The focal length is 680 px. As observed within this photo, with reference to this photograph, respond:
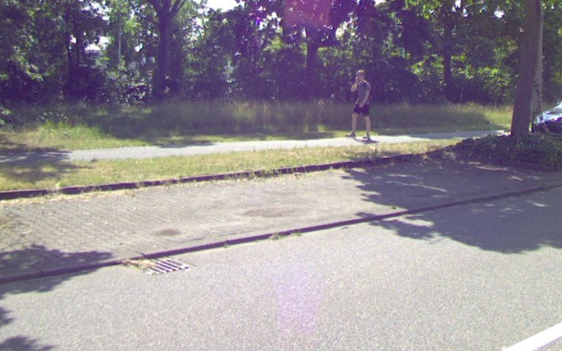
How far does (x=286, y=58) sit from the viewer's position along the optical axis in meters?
38.1

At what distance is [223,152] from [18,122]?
651cm

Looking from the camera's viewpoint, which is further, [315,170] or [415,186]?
[315,170]

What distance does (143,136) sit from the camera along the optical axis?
1616 centimetres

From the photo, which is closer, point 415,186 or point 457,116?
point 415,186

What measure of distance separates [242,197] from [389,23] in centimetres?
2706

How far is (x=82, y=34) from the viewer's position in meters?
28.5

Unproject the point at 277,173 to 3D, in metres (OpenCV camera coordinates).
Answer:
(-0.07, -0.05, 11.71)

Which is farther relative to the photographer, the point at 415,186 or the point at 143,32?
the point at 143,32

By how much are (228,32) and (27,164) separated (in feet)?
72.9

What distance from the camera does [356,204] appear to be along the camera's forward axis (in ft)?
31.2

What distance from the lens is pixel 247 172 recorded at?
1128 centimetres

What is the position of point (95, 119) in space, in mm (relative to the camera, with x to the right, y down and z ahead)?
(-5134, -1491, 18611)

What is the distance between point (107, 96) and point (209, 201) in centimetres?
2067

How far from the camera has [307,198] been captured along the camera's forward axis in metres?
9.80

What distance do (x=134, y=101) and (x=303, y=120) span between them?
983cm

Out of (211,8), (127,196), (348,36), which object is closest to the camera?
(127,196)

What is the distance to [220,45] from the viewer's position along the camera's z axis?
3208cm

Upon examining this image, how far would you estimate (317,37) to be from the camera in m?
28.1

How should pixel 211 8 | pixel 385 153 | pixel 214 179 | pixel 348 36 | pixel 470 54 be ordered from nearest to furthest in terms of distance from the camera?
1. pixel 214 179
2. pixel 385 153
3. pixel 211 8
4. pixel 470 54
5. pixel 348 36

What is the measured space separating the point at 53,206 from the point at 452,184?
6491 mm

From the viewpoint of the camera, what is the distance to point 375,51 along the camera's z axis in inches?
1442

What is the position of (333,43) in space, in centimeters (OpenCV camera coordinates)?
(267, -649, 3440)
